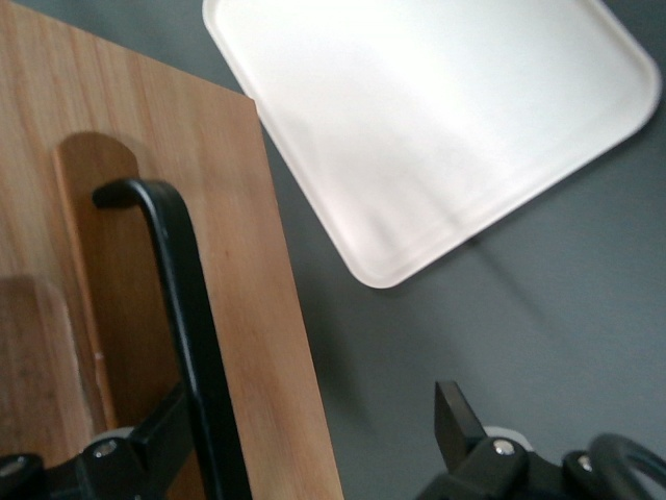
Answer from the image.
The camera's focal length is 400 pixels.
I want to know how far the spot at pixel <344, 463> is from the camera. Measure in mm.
approximately 429 millimetres
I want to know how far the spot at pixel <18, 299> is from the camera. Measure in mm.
approximately 127 millimetres
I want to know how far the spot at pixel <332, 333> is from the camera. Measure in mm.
approximately 420 millimetres
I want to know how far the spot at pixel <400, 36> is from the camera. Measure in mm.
approximately 351 millimetres
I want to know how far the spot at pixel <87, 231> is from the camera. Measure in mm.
approximately 141 millimetres
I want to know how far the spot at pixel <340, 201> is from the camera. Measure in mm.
approximately 395 millimetres
